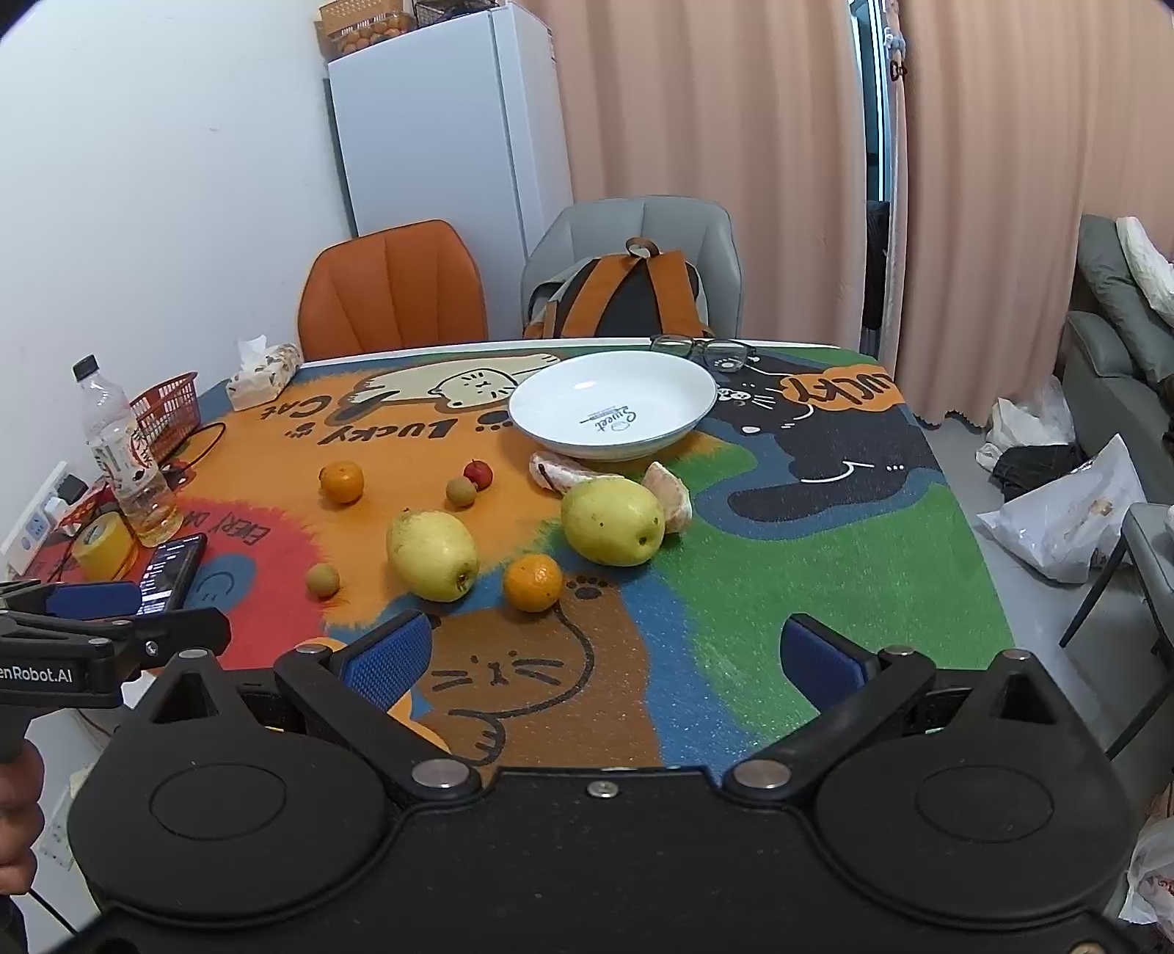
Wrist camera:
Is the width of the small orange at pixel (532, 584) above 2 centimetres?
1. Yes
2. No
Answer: 1. Yes
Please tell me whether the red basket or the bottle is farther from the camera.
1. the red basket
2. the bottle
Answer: 1. the red basket
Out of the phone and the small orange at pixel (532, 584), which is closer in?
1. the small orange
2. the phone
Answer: 1. the small orange
